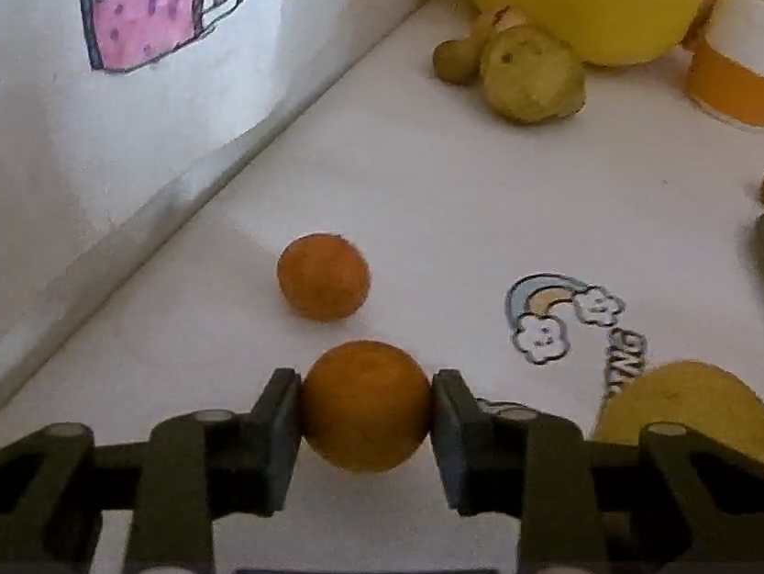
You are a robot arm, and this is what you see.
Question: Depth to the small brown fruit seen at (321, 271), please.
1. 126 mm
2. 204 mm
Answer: 2

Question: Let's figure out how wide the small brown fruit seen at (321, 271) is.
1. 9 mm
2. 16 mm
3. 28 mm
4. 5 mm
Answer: 3

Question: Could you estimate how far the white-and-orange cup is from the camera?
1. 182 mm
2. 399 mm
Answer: 2

